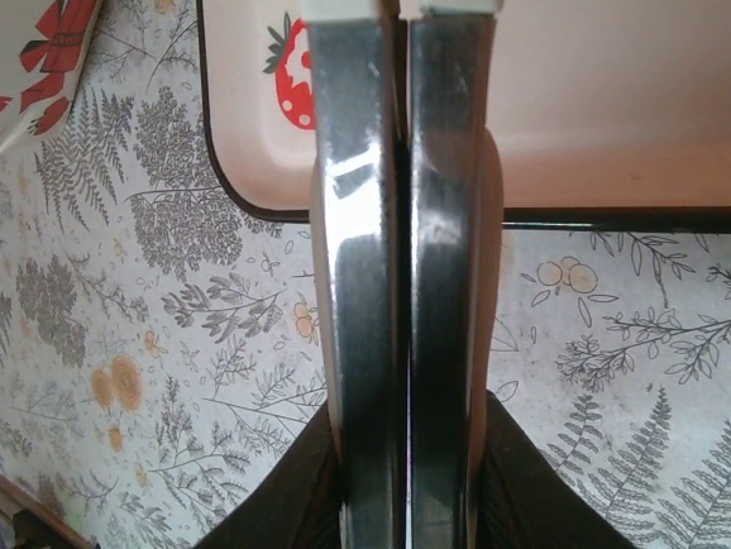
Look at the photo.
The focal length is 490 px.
Input: Give the horizontal offset in the image from the fingertips to the tray at column 622, row 70. Use a full sentence.
Output: The left-right offset of the tray at column 622, row 70 with respect to the end effector is 62 mm right.
Input: Report the distance the bag at column 34, row 44 lies ahead of the fingertips along the gripper's heading. Use a full sentence.
Output: Looking down the gripper's axis, the fingertips are behind the bag at column 34, row 44 by 218 mm.
Input: For this image, determine the depth of the tray at column 622, row 70. Use a full sentence.
Output: The distance between the lens and the tray at column 622, row 70 is 138 mm.
Input: In the gripper's frame of reference, is the tray at column 622, row 70 up or down from the jaws' axis, and how much? Use a full sentence.
Output: To line the gripper up with the tray at column 622, row 70 in its own frame, it must move 55 mm up.
Input: Say whether the arm needs to shift left or right to align with the bag at column 34, row 44. Use a full sentence.
Output: Horizontally, the bag at column 34, row 44 is offset from the gripper to the left.
Input: How much should the hand move up or down, in its own frame, to line up with the bag at column 34, row 44? Use a full sentence.
Output: In the gripper frame, the vertical correction needed to align with the bag at column 34, row 44 is 52 mm up.
